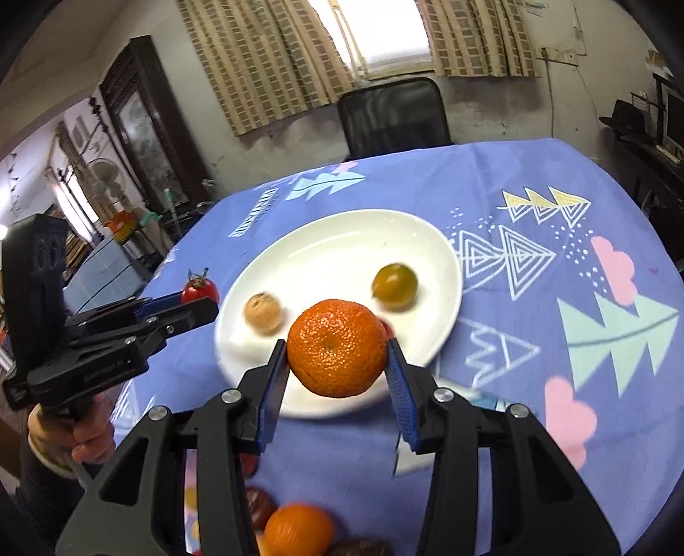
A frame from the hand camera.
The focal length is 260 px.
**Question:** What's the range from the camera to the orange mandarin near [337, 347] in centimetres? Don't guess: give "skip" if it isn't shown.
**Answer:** About 10.0 centimeters

